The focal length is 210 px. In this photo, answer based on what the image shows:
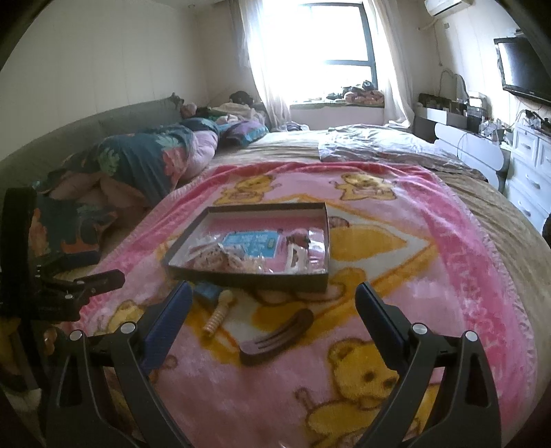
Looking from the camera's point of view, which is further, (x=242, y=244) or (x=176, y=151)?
(x=176, y=151)

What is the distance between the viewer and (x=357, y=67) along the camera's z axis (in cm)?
237.2

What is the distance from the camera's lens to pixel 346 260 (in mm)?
355

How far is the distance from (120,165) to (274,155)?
75.2cm

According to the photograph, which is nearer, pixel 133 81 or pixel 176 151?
pixel 176 151

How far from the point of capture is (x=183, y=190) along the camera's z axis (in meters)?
0.726

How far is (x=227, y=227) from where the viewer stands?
50.0 centimetres

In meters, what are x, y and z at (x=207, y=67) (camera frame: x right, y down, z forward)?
(-0.959, -2.316, 2.325)

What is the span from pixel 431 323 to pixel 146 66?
266.1cm

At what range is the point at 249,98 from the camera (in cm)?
247.4

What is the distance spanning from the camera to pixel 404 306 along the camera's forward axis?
0.812ft

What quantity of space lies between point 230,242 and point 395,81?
2786 mm

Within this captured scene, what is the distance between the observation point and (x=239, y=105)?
2.277 m

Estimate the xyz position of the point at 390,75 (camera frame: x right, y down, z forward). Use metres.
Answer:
(1.478, -1.906, 1.861)

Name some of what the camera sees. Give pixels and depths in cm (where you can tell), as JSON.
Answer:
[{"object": "bright curtained window", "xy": [327, 45]}, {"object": "crumpled pale sheet", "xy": [379, 145]}, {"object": "brown comb clip", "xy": [276, 339], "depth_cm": 23.7}]

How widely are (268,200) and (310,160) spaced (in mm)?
421

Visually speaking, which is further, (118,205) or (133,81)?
(133,81)

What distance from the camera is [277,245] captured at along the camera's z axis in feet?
1.357
